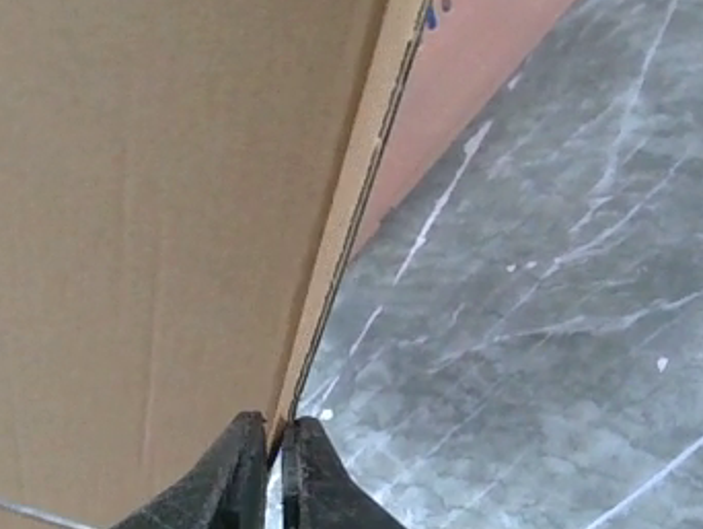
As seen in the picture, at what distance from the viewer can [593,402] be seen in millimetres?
310

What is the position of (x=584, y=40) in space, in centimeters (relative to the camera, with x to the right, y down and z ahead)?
(11.5, -11.0, 41.6)

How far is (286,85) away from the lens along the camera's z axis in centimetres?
16.8

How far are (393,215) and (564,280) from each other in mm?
133

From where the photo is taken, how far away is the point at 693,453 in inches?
10.75

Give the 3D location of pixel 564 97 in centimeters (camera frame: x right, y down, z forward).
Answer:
(10.3, -8.0, 40.5)

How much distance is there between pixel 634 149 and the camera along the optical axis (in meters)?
0.358

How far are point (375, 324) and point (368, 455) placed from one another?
74mm

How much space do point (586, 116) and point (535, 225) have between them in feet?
0.190

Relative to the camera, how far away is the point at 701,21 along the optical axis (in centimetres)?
36.7

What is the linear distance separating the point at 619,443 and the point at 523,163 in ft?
0.521

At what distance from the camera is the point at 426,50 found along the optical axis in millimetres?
421

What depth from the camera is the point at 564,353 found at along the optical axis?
0.331 m

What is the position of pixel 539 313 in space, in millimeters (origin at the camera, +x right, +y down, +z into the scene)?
(80, 22, 350)

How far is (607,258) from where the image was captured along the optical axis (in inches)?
13.37

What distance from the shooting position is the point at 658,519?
0.885 feet
